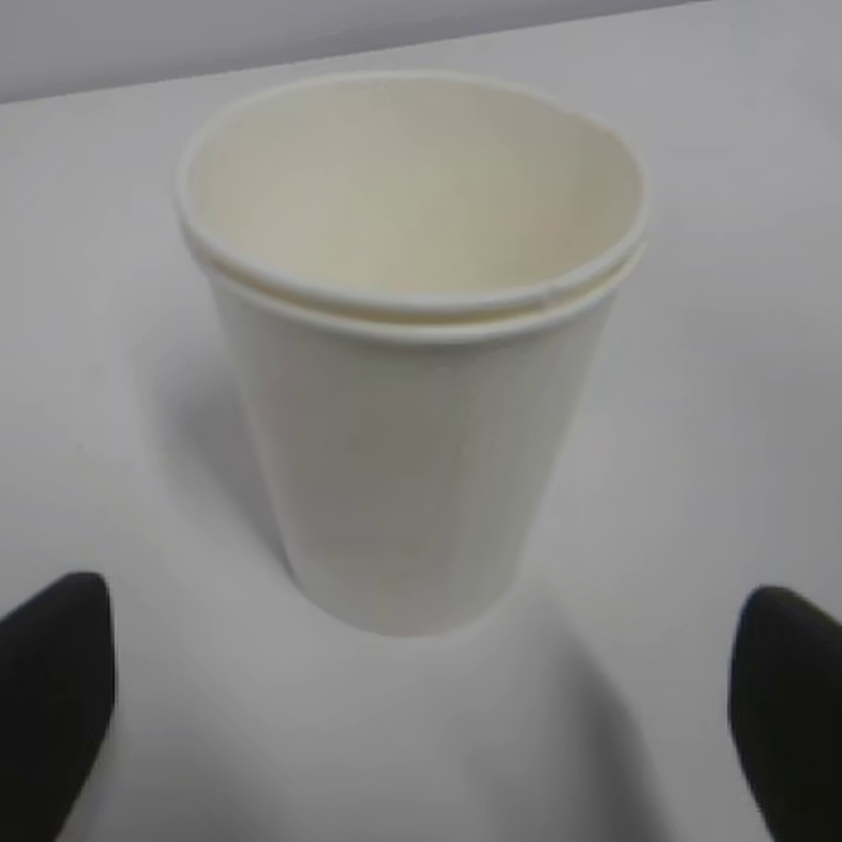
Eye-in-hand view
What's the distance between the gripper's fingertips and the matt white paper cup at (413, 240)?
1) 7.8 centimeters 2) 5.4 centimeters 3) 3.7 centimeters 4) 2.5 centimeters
1
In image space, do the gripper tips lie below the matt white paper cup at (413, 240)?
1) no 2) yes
2
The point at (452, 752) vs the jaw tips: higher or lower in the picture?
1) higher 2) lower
2
